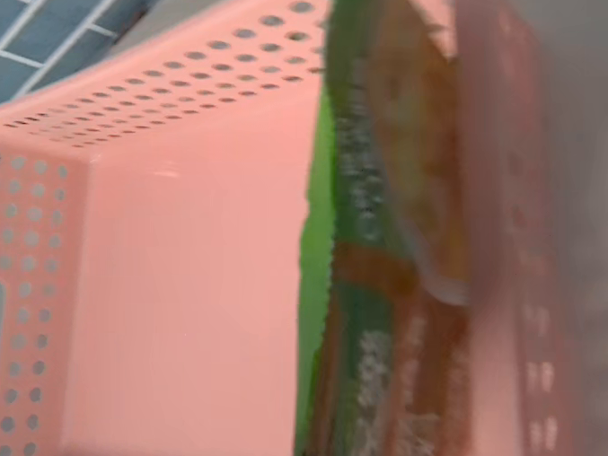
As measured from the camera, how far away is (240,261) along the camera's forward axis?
31.8 cm

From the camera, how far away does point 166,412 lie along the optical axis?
34.1 centimetres

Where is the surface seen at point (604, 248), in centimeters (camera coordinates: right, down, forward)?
(10.1, 0.5, 21.3)

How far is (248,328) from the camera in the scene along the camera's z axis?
309mm

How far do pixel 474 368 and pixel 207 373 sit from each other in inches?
7.66

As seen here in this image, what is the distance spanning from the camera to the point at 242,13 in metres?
0.219

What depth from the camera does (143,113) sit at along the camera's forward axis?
327 mm

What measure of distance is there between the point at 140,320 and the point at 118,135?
4.17 inches

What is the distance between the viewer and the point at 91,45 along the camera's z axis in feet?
1.556

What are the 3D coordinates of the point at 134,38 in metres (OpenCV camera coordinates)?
(-0.123, -0.128, 0.418)

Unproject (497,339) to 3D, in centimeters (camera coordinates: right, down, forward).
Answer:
(4.7, 2.4, 15.4)

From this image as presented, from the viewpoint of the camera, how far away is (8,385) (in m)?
0.380

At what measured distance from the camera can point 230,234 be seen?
12.80 inches

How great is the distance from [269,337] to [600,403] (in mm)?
144

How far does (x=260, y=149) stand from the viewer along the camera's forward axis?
1.038 feet
